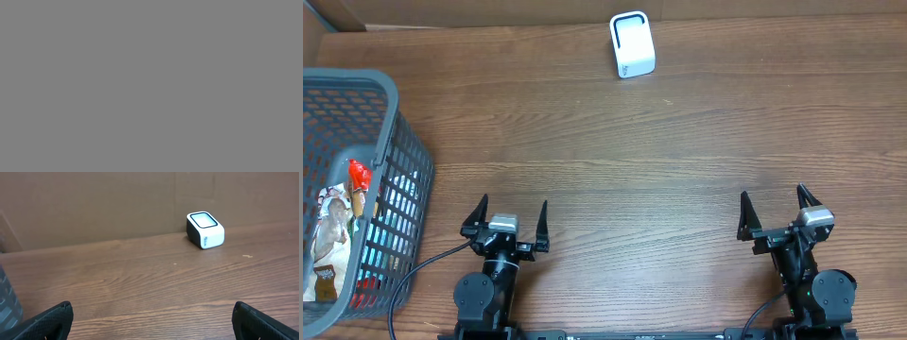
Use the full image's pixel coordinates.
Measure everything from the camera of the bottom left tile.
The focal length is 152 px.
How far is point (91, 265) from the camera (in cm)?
46.5
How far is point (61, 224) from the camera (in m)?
0.582
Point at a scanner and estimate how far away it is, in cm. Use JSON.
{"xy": [205, 230], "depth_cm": 47.2}
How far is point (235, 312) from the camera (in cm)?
8.6
